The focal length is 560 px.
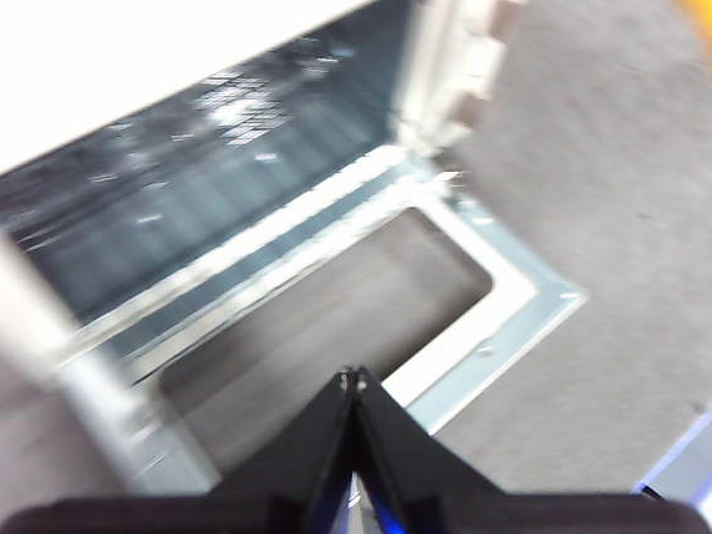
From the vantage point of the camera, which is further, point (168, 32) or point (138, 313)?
point (138, 313)

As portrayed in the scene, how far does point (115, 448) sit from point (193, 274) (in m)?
0.119

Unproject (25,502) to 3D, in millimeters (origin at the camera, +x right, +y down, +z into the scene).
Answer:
(-192, 137, 327)

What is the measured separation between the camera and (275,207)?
16.83 inches

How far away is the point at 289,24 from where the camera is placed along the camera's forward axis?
0.256 meters

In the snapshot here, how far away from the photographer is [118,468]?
1.117ft

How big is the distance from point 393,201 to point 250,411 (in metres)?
0.200

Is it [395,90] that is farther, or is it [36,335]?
[395,90]

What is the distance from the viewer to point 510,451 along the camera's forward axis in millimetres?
367

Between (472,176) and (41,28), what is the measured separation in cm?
35.8

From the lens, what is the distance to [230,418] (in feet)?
1.184

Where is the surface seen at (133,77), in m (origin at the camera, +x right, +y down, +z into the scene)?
(-0.087, -0.074, 0.223)

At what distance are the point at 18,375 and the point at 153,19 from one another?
0.862 ft

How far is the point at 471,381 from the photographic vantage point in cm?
34.7

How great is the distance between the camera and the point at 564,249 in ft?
1.491

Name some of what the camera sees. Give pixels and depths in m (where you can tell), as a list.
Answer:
- open door (530,296): 0.387 m
- corn (711,10)

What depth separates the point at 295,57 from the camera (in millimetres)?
484

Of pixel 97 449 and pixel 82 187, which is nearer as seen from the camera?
pixel 97 449
